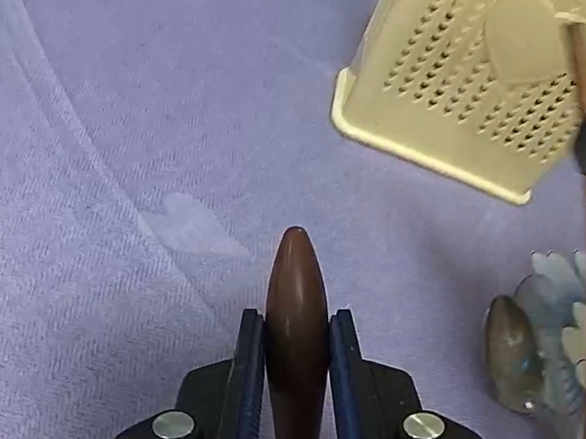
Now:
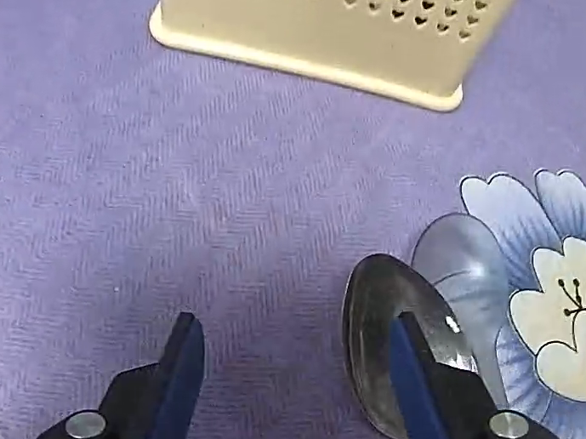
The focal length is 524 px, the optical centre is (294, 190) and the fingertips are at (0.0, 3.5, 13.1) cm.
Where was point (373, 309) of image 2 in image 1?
[494, 333]
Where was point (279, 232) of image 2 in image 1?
[438, 281]
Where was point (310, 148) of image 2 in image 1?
[446, 224]
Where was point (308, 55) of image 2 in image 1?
[441, 157]
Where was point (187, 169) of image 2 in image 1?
[378, 231]
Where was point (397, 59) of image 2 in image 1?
[498, 168]
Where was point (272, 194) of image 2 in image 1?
[430, 254]
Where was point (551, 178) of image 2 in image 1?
[583, 256]
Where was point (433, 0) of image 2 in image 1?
[532, 134]
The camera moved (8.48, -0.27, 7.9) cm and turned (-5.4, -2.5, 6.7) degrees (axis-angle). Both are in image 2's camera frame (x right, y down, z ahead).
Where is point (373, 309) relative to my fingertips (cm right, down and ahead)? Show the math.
Same point in image 1: (494, 333)
Lens distortion: too large to triangulate
Depth ≈ 13.4 cm
Right of the camera = (x - centre x) * depth / focal length = (373 - 294) * 13.4 / 524 = 2.0 cm
Down from the camera = (y - centre y) * depth / focal length = (309 - 190) * 13.4 / 524 = 3.0 cm
From the fingertips = (right, down, depth) - fingertips = (2.0, 3.0, 13.4) - (0.0, 3.5, 13.1) = (2.0, -0.5, 0.3) cm
Between the fingers? maybe
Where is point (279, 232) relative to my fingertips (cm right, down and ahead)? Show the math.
Same point in image 1: (438, 281)
Lens distortion: small
With the camera's turn undone = (438, 281) rotated by (5.4, 2.5, -6.7) degrees = (468, 213)
Shift in x = 468 - 279 = 189 px
Pixels from centre = 468 - 294 = 174 px
Depth = (focal length * move right - pixels from centre * move ahead) / shift = (524 * 8.48 - 174 * 7.9) / 189 = (4443.52 - 1374.6) / 189 = 3068.92 / 189 = 16.2 cm
Right of the camera = (x - centre x) * depth / focal length = (279 - 294) * 16.2 / 524 = -0.5 cm
Down from the camera = (y - centre y) * depth / focal length = (232 - 190) * 16.2 / 524 = 1.3 cm
From the fingertips = (right, down, depth) - fingertips = (-0.5, 1.3, 16.2) - (0.0, 3.5, 13.1) = (-0.5, -2.2, 3.1) cm
Between the fingers? no
